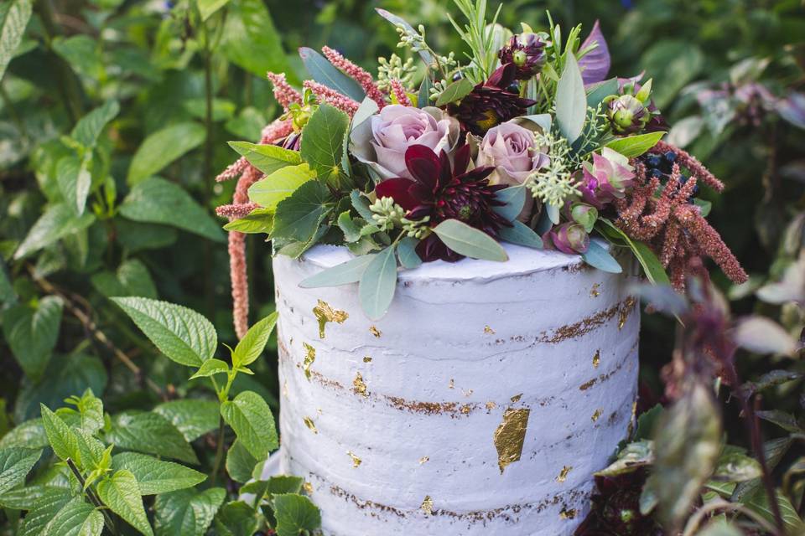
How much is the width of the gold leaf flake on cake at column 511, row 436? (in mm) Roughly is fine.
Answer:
16 millimeters wide.
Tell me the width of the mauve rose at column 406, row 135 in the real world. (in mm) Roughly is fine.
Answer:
roughly 41 millimeters
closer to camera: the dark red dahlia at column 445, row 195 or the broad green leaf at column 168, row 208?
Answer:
The dark red dahlia is nearer.
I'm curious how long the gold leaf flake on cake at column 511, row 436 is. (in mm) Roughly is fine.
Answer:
35 millimeters end to end.
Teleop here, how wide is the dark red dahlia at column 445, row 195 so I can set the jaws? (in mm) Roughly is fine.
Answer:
Approximately 63 millimeters.
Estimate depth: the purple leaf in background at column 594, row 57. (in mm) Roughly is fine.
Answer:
About 668 millimeters.
